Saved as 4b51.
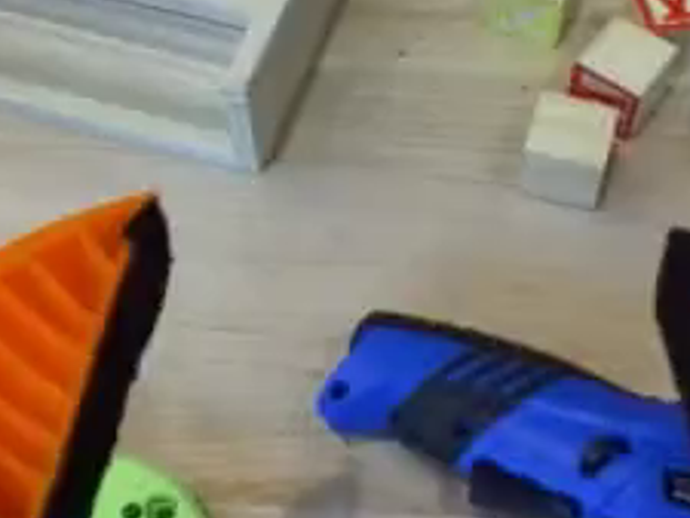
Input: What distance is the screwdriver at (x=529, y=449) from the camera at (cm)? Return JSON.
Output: {"value_cm": 34.2}
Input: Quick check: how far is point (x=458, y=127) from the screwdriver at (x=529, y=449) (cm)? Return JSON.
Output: {"value_cm": 15.1}
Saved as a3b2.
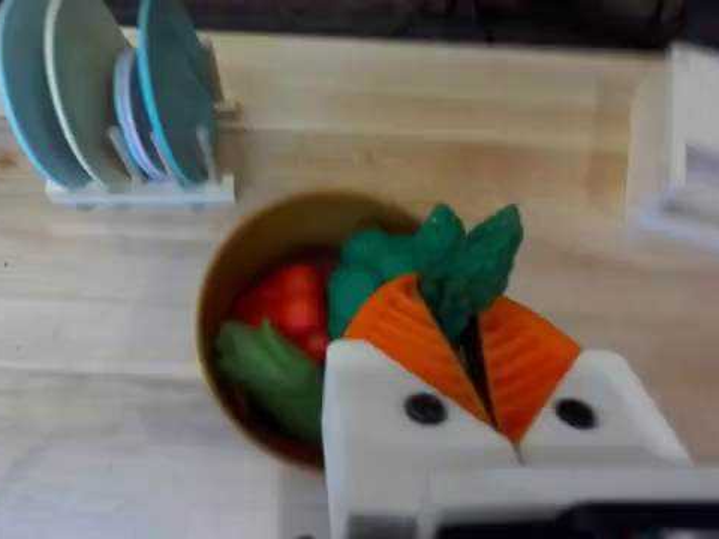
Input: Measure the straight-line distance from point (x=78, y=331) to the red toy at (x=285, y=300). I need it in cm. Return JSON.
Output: {"value_cm": 14.8}
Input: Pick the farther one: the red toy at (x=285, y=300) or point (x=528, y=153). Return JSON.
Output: {"value": "point (x=528, y=153)"}
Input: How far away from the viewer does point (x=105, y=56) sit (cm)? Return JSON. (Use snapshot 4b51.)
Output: {"value_cm": 43.4}
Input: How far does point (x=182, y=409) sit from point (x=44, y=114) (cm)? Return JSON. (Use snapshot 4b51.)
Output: {"value_cm": 13.7}
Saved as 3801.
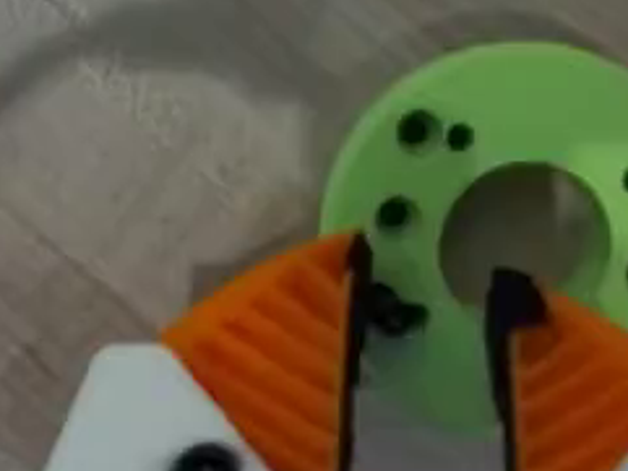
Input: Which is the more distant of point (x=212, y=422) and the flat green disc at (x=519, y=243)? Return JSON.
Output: {"value": "flat green disc at (x=519, y=243)"}
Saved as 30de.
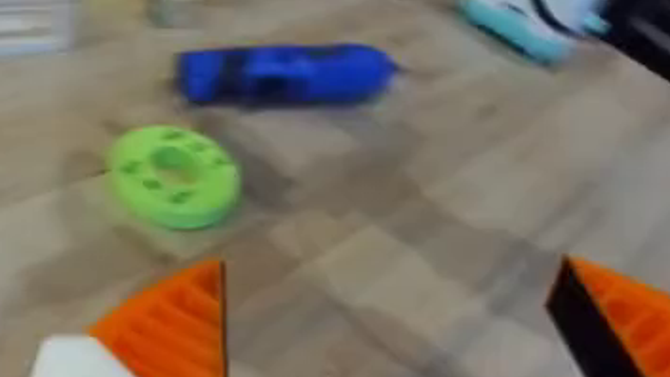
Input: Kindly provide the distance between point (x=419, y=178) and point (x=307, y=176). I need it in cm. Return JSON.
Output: {"value_cm": 10.5}
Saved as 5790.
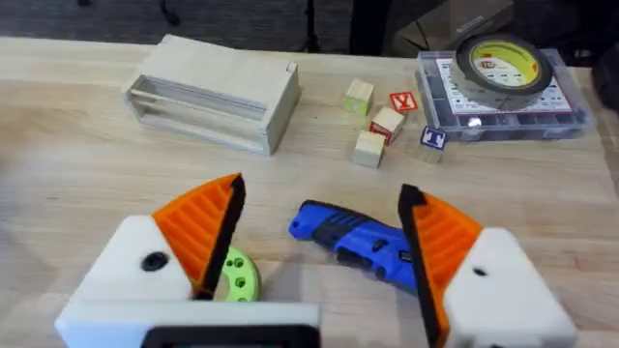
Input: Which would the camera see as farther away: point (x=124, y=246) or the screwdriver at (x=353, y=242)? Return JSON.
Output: {"value": "screwdriver at (x=353, y=242)"}
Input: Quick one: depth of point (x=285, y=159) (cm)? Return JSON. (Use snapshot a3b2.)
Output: {"value_cm": 39.9}
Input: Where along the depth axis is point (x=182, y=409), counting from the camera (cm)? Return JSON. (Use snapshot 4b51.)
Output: {"value_cm": 39.2}
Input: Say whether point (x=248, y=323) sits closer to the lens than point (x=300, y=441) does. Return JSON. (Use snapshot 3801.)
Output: {"value": false}
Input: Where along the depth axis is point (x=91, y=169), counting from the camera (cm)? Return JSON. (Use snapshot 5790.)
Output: {"value_cm": 41.9}
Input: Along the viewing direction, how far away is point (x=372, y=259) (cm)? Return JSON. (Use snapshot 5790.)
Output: {"value_cm": 33.0}
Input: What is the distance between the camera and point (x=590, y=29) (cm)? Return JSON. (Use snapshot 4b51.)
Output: {"value_cm": 46.7}
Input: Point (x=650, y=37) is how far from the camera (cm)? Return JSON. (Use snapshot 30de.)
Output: {"value_cm": 174.5}
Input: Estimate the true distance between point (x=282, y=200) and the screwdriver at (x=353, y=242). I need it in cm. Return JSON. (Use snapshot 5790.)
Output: {"value_cm": 10.2}
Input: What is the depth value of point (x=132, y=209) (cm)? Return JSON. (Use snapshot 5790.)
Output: {"value_cm": 39.3}
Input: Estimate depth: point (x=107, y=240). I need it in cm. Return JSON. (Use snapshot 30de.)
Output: {"value_cm": 42.0}
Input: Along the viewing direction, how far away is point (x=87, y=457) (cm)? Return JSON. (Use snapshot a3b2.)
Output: {"value_cm": 30.9}
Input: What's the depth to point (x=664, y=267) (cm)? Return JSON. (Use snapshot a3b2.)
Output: {"value_cm": 40.4}
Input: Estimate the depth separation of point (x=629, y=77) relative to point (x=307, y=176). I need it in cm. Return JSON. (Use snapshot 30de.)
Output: {"value_cm": 37.3}
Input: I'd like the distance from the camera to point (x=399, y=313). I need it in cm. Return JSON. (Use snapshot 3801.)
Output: {"value_cm": 20.0}
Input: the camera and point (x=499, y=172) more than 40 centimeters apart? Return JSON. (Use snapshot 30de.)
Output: {"value": true}
